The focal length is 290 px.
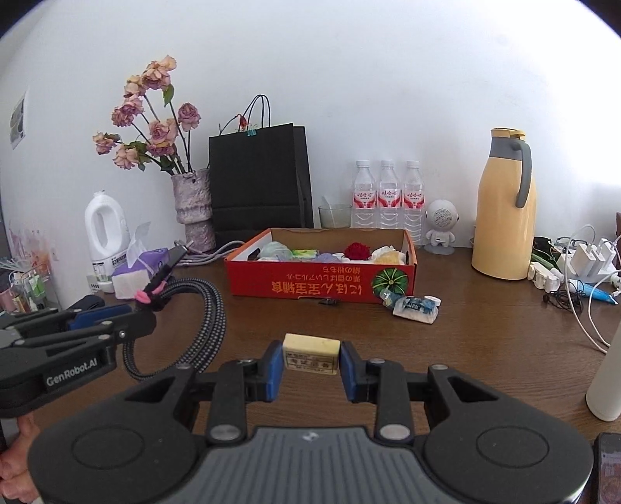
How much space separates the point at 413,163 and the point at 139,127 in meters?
0.902

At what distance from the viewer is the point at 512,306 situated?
0.416 m

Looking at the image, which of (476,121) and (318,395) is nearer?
(318,395)

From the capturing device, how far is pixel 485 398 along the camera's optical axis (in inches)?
2.69

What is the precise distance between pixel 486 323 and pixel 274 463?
1.427 feet

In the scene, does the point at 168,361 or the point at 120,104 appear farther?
the point at 120,104

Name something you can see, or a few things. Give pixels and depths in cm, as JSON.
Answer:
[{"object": "small black clip", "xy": [330, 301], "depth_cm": 47.1}, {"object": "small pale yellow eraser", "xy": [311, 349], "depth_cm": 13.2}, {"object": "blue-white wrapper", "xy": [413, 306], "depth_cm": 41.2}, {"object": "yellow thermos", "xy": [505, 209], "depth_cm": 46.2}, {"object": "black bag", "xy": [260, 178], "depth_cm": 67.4}, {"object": "red cardboard box", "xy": [311, 287], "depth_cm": 48.0}]

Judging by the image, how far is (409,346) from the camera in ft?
1.174

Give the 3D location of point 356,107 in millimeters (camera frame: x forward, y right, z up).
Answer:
(646, 114, 444)

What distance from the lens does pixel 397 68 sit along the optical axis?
0.574 metres

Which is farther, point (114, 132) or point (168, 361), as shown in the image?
point (114, 132)

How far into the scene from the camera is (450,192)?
2.219 feet

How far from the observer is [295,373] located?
1.072ft

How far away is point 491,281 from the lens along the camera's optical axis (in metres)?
0.512

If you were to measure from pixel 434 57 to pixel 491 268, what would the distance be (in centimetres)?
55.6

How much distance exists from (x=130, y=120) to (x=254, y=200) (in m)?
0.460

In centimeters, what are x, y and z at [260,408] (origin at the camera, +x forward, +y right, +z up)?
(28.0, -5.4, -13.6)

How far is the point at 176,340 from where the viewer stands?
39.9 centimetres
